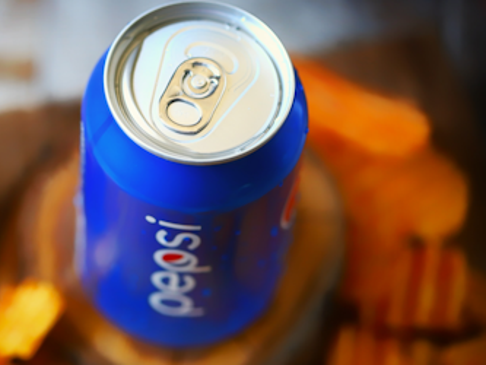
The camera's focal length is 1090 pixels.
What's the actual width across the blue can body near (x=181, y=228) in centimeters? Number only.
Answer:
6.4
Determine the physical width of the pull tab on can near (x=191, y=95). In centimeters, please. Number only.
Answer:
1.5
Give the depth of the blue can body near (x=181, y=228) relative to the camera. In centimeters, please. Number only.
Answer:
31.2
